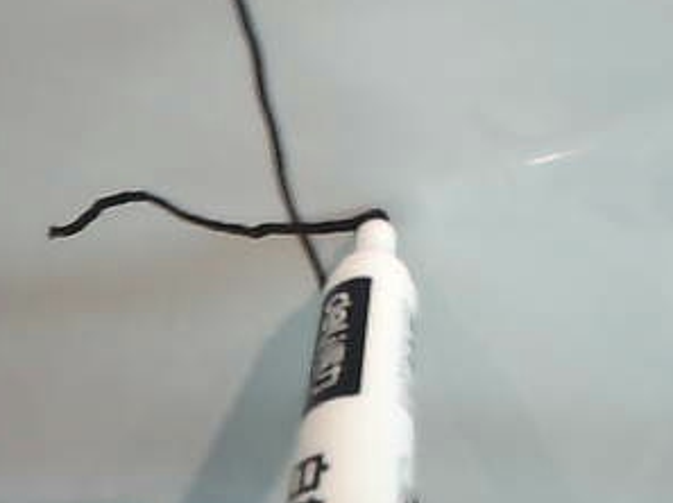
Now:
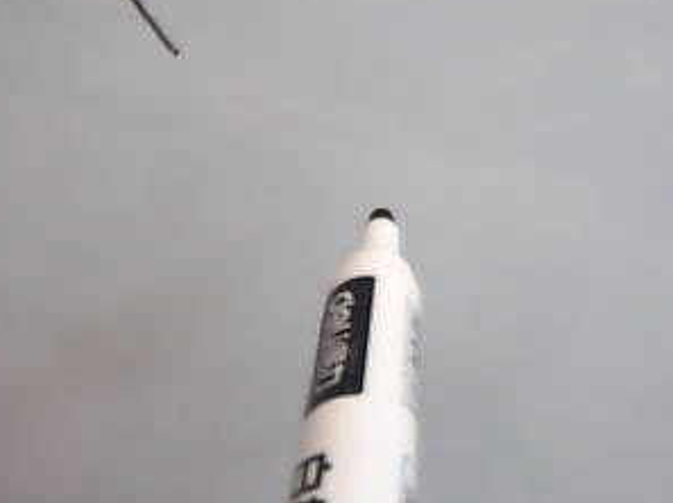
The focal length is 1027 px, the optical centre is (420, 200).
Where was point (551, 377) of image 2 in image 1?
out of view
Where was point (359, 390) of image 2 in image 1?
moved
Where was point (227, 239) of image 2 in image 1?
out of view
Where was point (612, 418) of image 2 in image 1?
out of view
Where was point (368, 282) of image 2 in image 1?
moved
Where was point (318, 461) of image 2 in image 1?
on the gripper
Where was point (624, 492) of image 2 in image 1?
out of view
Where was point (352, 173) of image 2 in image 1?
out of view
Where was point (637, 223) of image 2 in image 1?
out of view
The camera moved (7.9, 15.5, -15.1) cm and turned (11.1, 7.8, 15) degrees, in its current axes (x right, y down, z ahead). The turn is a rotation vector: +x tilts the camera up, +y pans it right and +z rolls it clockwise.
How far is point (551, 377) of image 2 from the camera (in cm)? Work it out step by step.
In image 1: out of view, so can't triangulate
Depth ≈ 34.1 cm
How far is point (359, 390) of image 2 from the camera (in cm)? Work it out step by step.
In image 1: it moved, so can't triangulate
Depth ≈ 12.8 cm
